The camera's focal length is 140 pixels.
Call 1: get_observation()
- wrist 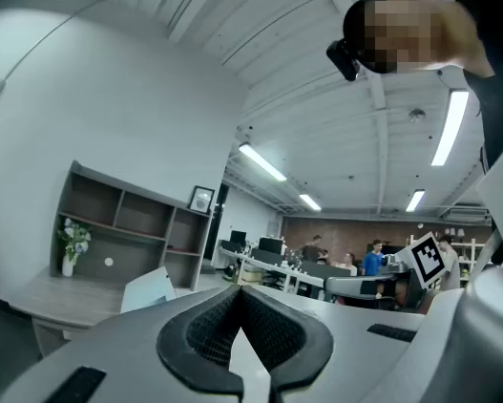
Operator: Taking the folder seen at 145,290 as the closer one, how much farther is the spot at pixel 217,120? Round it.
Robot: 0.8 metres
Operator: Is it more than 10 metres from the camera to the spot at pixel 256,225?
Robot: No
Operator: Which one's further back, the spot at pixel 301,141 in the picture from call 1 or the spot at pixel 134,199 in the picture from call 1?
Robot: The spot at pixel 301,141 in the picture from call 1
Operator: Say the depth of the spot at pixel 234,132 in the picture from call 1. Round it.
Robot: 1.4 metres
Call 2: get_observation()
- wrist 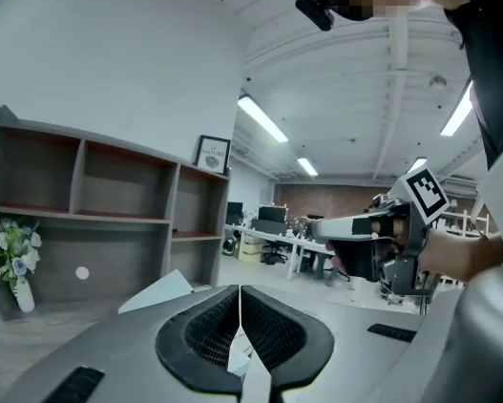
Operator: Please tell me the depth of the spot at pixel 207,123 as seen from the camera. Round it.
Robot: 0.7 metres
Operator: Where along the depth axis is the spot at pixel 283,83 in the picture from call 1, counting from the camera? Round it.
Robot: 1.5 metres
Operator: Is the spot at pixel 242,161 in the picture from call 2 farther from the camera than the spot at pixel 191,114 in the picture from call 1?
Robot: Yes
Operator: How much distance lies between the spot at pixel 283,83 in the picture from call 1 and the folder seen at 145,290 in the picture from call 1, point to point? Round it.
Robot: 2.2 metres
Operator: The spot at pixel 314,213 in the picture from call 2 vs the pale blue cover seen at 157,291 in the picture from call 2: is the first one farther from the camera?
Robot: Yes
